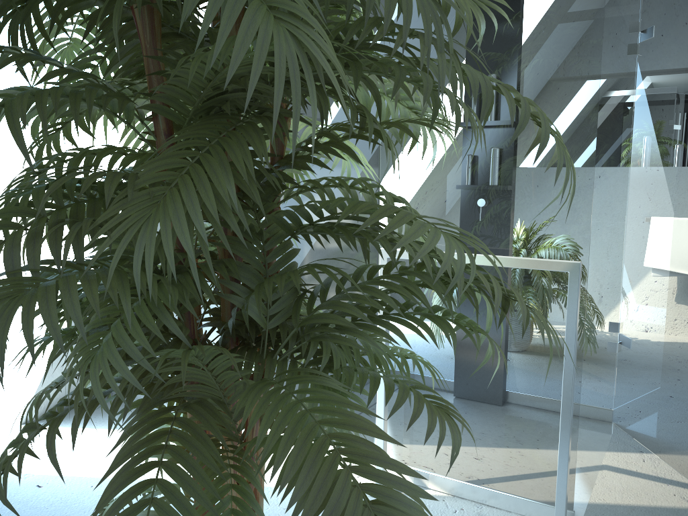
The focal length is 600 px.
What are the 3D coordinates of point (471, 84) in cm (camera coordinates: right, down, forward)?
(17, -23, 78)

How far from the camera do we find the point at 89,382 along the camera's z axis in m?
1.22

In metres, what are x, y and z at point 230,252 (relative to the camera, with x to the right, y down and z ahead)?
(-0.13, -0.01, 0.70)

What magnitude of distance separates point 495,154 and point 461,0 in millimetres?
905

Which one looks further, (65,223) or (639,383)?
(639,383)

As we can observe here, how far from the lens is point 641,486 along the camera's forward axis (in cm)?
216

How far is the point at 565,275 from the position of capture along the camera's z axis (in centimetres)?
181

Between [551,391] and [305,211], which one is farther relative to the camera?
[551,391]

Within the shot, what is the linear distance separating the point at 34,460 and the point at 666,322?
251 cm

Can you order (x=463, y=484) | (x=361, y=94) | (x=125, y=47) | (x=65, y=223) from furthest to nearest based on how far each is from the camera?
1. (x=463, y=484)
2. (x=361, y=94)
3. (x=125, y=47)
4. (x=65, y=223)

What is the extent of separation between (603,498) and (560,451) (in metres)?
0.50

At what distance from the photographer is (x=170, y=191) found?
2.17ft

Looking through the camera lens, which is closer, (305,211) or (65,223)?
(65,223)

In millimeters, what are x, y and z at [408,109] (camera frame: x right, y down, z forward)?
(122, -283, 1134)

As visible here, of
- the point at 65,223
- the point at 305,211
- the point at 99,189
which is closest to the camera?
the point at 65,223

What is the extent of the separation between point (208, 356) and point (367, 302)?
22 cm

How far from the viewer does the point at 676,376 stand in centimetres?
227

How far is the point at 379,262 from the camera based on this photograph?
1.99 metres

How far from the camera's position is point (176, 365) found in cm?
83

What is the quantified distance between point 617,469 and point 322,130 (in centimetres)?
202

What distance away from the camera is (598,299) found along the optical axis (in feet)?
8.91

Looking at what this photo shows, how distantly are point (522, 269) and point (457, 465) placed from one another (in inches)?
28.6

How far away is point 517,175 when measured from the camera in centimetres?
186
